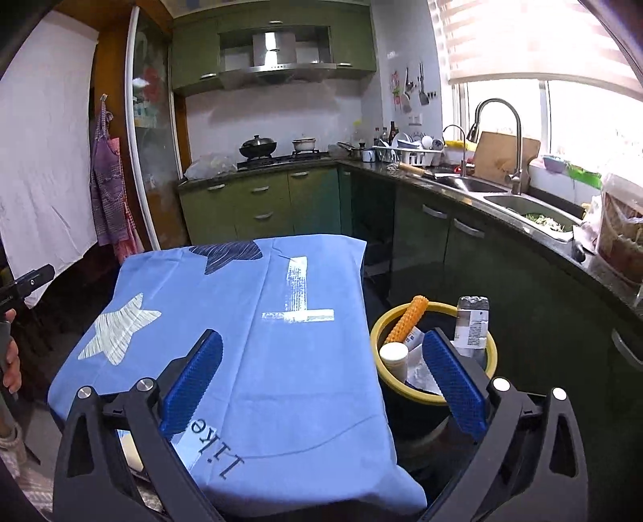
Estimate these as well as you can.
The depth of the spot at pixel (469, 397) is 6 cm.
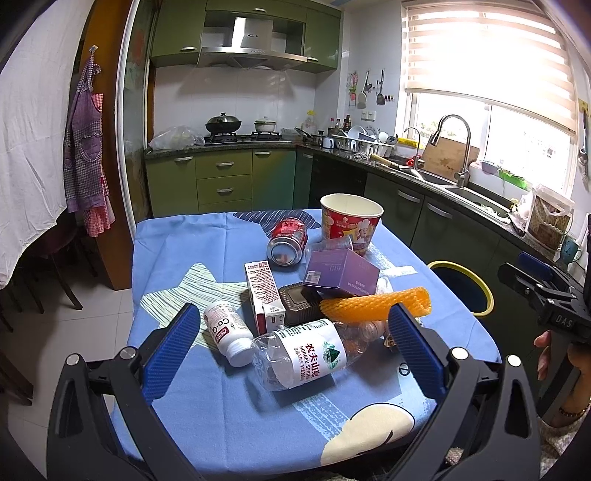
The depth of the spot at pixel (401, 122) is 149 cm.
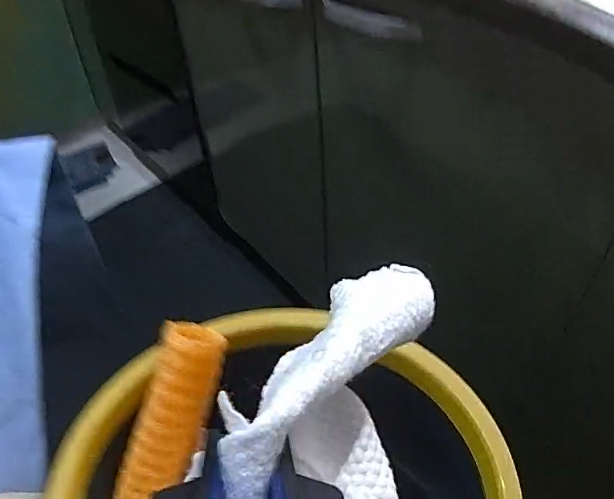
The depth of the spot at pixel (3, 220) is 31 cm.
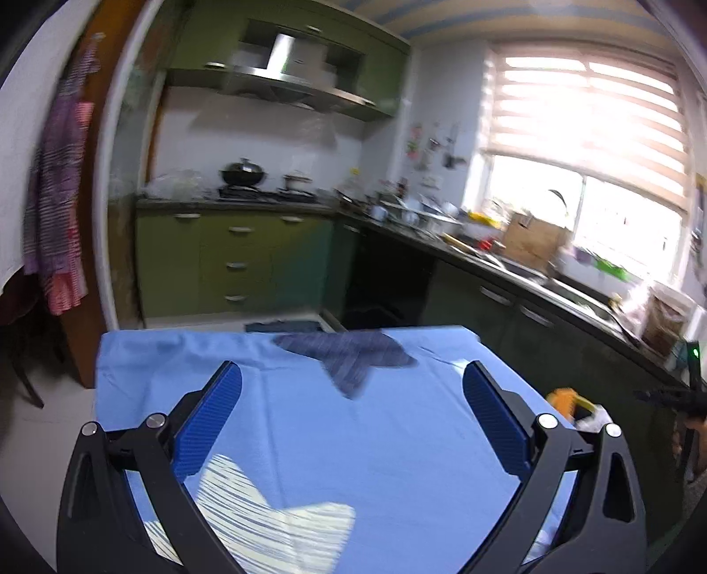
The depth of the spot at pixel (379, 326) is 145 cm.
